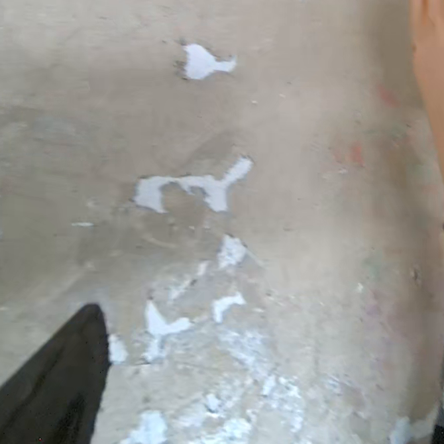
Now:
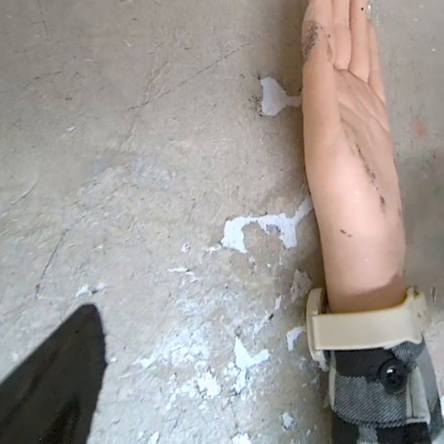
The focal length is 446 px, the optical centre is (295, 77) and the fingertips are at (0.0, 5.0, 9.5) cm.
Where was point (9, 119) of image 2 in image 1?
out of view
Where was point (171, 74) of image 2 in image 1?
[84, 40]
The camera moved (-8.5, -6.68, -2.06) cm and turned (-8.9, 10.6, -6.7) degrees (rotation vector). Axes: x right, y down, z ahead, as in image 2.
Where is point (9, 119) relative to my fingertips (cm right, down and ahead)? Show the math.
Match in image 1: out of view, so can't triangulate
Estimated depth ≈ 18.3 cm
Right of the camera = (x - centre x) · depth / focal length = (9 - 295) · 18.3 / 446 = -11.7 cm
Down from the camera = (y - centre y) · depth / focal length = (119 - 77) · 18.3 / 446 = 1.7 cm
From the fingertips = (right, down, depth) - fingertips = (-11.7, 1.7, 18.3) - (0.0, 5.0, 9.5) = (-11.7, -3.3, 8.8) cm
Would the fingertips close on that exact spot? no
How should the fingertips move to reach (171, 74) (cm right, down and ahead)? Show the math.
Match in image 1: (84, 40)
Lens distortion: small
Corrected for the turn = (84, 40) rotated by (8.9, -10.6, 6.7) degrees = (-26, -74)
Shift in x = -26 - 171 = -197 px
Pixels from centre = -26 - 295 = -321 px
Depth = (focal length · move right - pixels from centre · move ahead) / shift = (446 · (-8.5) - (-321) · (-2.06)) / (-197) = (-3791 - 661.26) / (-197) = -4452.26 / (-197) = 22.6 cm
Right of the camera = (x - centre x) · depth / focal length = (171 - 295) · 22.6 / 446 = -6.3 cm
Down from the camera = (y - centre y) · depth / focal length = (74 - 77) · 22.6 / 446 = -0.2 cm
From the fingertips = (right, down, depth) - fingertips = (-6.3, -0.2, 22.6) - (0.0, 5.0, 9.5) = (-6.3, -5.2, 13.1) cm
Would the fingertips close on that exact spot? no
